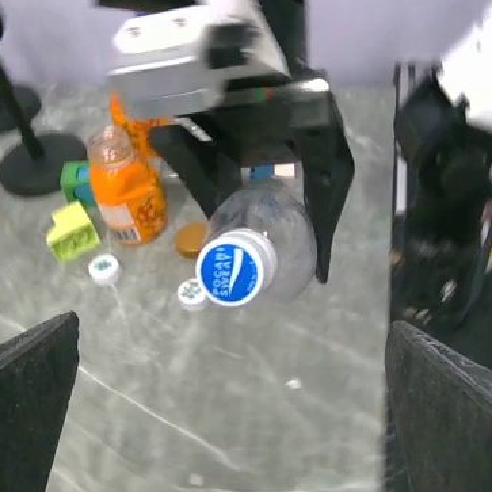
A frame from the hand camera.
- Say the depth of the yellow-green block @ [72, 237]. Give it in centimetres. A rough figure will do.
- 54 cm
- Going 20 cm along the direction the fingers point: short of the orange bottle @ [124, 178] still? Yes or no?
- yes
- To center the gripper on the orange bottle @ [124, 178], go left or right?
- left
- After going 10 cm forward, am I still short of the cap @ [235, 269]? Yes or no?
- no
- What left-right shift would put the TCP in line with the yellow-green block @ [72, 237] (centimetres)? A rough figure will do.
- 18 cm left
